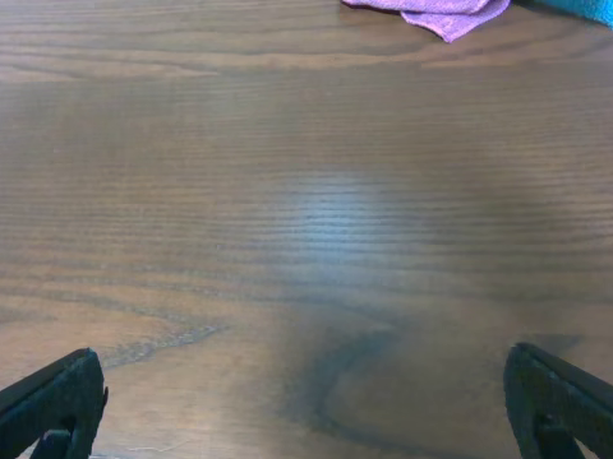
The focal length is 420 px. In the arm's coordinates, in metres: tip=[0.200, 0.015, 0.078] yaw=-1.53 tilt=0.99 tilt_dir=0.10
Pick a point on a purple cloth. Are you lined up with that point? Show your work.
Purple cloth: at (450, 18)
Going straight down, the gripper lands at: (314, 427)
Error right in the picture: about 0.101 m
Error up in the picture: about 0.257 m
Picture right, in the arm's axes = (cos(yaw), sin(yaw)) = (cos(-1.53), sin(-1.53)) = (0.041, -0.999)
Picture up, in the arm's axes = (-sin(yaw), cos(yaw)) = (0.999, 0.041)
Move = error right * picture right + error up * picture up = 0.101 * (0.041, -0.999) + 0.257 * (0.999, 0.041) = (0.261, -0.090) m
Target = tip + move = (0.200, 0.015) + (0.261, -0.090) = (0.461, -0.075) m
Length of the move = sqrt(0.261^2 + (-0.090)^2) = 0.276 m
Lined up (within 0.02 m)? 0.276 >= 0.02, so no
